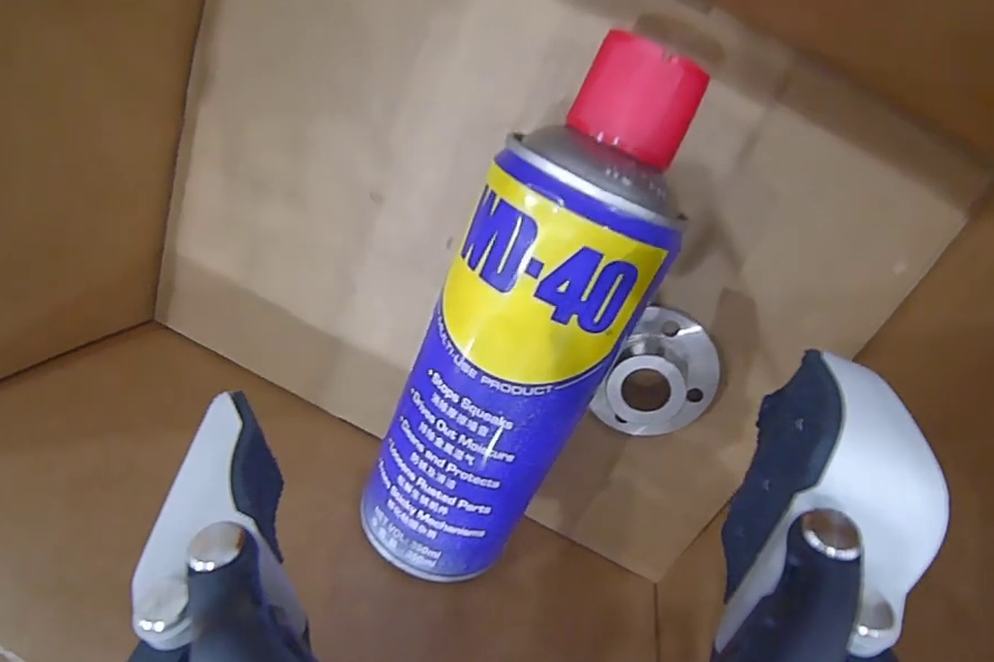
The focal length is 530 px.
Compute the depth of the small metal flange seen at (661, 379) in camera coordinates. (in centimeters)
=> About 20.4 centimeters.
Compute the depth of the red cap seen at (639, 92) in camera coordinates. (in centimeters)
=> About 14.3 centimeters.
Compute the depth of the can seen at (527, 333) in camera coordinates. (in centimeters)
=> About 15.6 centimeters.
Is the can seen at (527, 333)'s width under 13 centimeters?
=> yes
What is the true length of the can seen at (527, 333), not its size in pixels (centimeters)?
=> Approximately 19.5 centimeters.
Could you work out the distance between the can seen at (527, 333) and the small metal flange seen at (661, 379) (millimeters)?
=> My estimate is 72 millimeters.
